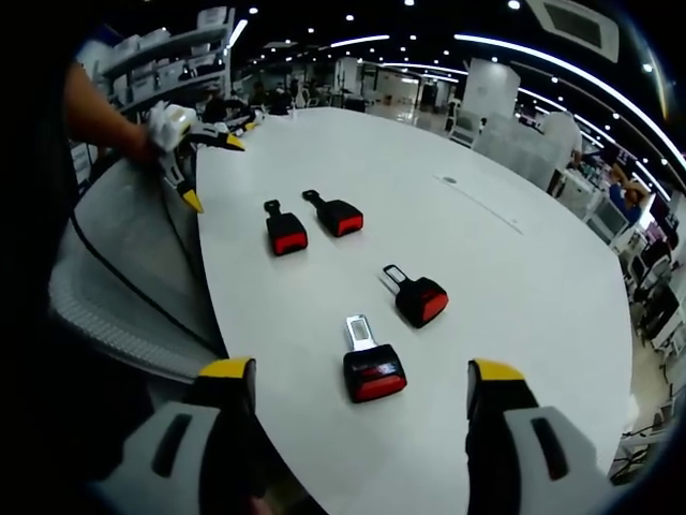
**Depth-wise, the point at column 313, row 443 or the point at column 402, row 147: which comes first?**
the point at column 313, row 443

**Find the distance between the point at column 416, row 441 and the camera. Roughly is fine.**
15 cm

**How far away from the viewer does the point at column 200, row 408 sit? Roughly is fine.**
6 cm

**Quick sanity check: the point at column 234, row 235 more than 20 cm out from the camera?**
yes

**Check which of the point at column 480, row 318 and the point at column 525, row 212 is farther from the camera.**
the point at column 525, row 212

